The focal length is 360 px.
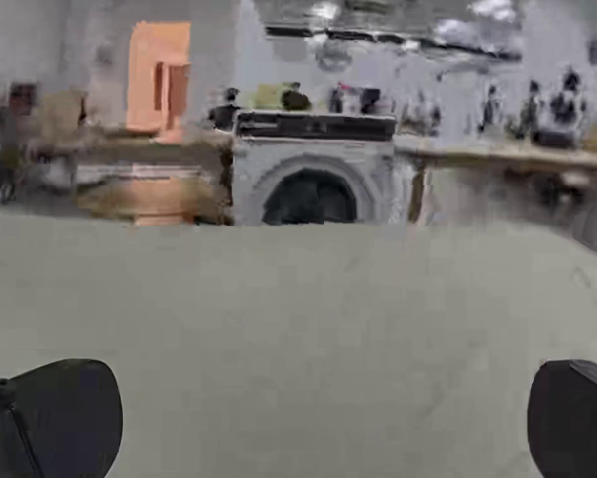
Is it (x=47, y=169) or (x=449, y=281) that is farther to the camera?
(x=47, y=169)

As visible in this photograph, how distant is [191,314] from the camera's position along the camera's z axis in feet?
1.638

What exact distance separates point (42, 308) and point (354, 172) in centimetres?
106.6

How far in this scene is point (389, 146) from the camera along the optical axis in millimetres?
1247

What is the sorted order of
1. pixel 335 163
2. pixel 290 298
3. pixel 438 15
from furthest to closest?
pixel 438 15, pixel 335 163, pixel 290 298

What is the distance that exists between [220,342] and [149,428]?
155mm

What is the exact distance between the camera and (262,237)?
819 millimetres

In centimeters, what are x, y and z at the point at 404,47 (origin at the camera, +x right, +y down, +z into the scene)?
(237.5, -424.2, 714.6)

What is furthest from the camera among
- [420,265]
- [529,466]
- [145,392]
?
[420,265]

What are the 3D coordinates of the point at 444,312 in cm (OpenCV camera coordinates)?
(21.1, 11.2, 50.2)

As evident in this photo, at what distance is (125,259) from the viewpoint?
0.664 metres

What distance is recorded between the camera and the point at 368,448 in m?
0.289

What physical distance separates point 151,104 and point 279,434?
691.1 cm

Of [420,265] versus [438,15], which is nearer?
[420,265]

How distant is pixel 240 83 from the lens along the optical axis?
601.7cm

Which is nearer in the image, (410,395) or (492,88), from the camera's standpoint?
(410,395)

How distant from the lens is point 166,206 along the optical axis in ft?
5.016

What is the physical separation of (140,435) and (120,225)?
67.8cm

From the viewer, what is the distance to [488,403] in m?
0.323

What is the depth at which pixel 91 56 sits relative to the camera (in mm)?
4833

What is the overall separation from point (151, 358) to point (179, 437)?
0.128 metres

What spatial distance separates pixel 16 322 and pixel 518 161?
155.8 centimetres

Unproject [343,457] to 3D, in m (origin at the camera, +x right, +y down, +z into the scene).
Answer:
(0.035, 0.190, 0.281)
